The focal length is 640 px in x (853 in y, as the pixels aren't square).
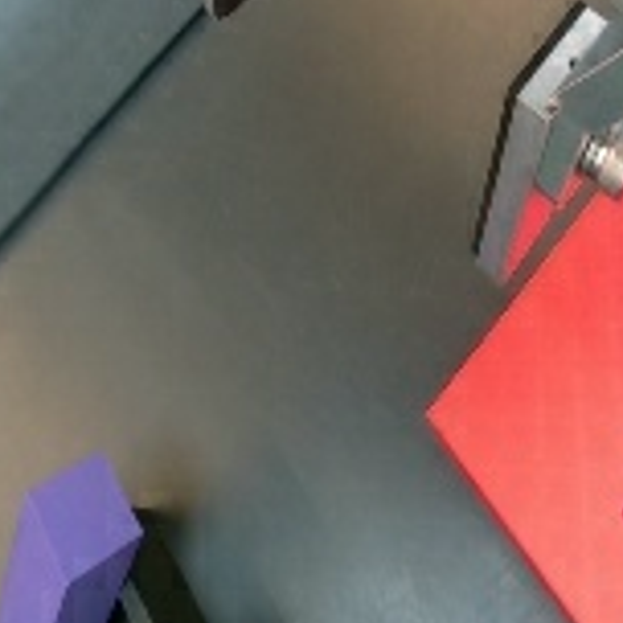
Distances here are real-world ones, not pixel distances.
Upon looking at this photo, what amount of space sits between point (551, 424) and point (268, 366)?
0.14m

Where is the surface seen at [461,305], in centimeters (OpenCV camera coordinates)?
(7.0, -0.3, 29.7)

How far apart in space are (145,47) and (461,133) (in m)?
0.18

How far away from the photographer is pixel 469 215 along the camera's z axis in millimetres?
304

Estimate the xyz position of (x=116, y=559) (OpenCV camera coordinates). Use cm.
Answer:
(-6.9, 6.5, 23.4)

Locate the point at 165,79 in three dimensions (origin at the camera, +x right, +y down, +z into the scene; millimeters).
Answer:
(-83, -99, 358)

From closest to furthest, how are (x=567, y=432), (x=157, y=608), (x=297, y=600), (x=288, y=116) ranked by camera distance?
(x=567, y=432), (x=157, y=608), (x=297, y=600), (x=288, y=116)

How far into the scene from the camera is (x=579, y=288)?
9.23 inches

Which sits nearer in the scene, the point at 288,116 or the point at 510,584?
the point at 510,584

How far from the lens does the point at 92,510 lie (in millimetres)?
233

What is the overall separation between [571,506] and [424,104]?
165 millimetres

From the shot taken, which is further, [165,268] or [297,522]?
[165,268]

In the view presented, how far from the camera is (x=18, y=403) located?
1.118 ft

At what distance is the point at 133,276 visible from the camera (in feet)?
1.11

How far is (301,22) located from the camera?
1.131 feet

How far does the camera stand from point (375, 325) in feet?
1.00

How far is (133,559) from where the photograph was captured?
270 millimetres

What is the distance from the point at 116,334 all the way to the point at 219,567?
10.4 cm

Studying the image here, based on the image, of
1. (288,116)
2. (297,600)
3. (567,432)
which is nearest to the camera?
(567,432)

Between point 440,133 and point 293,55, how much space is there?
3.48 inches

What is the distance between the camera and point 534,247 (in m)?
0.29

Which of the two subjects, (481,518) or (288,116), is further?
(288,116)

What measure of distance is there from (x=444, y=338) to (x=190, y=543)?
0.14 meters
